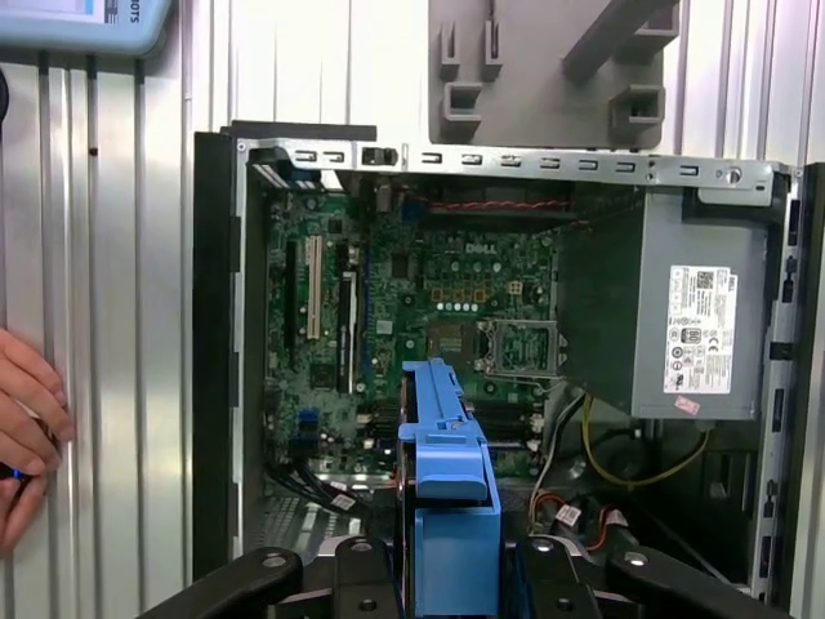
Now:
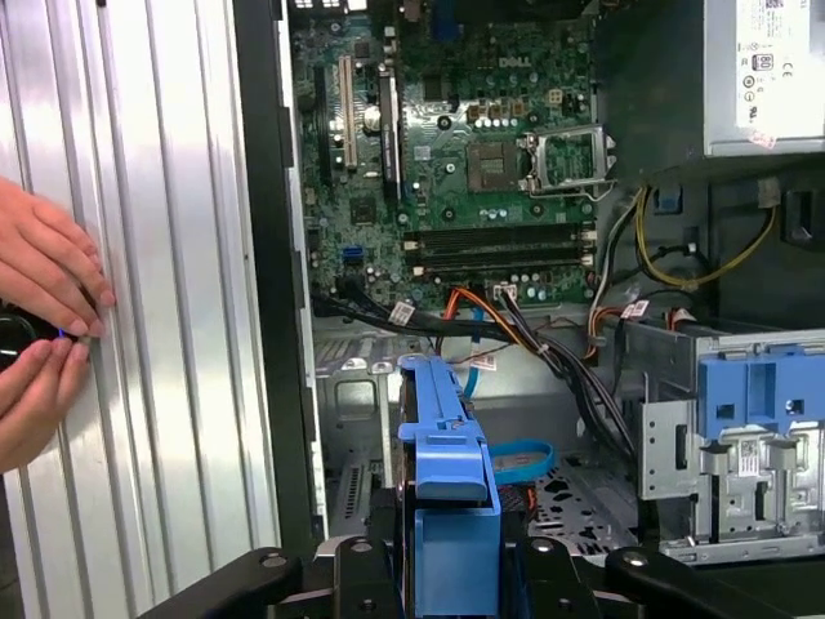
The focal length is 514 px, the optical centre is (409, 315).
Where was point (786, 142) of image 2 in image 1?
[710, 409]
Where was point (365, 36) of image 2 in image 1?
[339, 214]
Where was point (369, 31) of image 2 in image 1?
[343, 209]
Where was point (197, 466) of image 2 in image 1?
[140, 598]
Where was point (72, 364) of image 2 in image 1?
[27, 500]
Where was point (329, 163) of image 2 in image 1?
[293, 329]
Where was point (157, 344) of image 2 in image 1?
[113, 479]
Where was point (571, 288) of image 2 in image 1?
[517, 464]
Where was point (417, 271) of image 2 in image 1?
[367, 444]
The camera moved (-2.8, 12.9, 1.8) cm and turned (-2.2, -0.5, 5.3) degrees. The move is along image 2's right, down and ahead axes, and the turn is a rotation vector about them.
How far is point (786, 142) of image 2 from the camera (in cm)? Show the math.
Same point in image 1: (710, 409)
Lens distortion: small
Without the rotation = (710, 409) rotated by (2.2, 0.5, -5.3) degrees = (721, 361)
Parallax in y = 361 - 142 = 219 px
Pixels from centre = 361 - 315 = 46 px
Depth = (focal length * move down - pixels from centre * move ahead) / parallax = (514 * 12.9 - 46 * 1.8) / 219 = (6630.6 - 82.8) / 219 = 6547.8 / 219 = 29.9 cm
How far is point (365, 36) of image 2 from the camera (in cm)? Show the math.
Same point in image 1: (339, 214)
Lens distortion: small
Without the rotation = (339, 214) rotated by (2.2, 0.5, -5.3) degrees = (333, 200)
Parallax in y = 200 - 36 = 164 px
Pixels from centre = 200 - 315 = -115 px
Depth = (focal length * move down - pixels from centre * move ahead) / parallax = (514 * 12.9 - (-115) * 1.8) / 164 = (6630.6 - (-207)) / 164 = 6837.6 / 164 = 41.7 cm
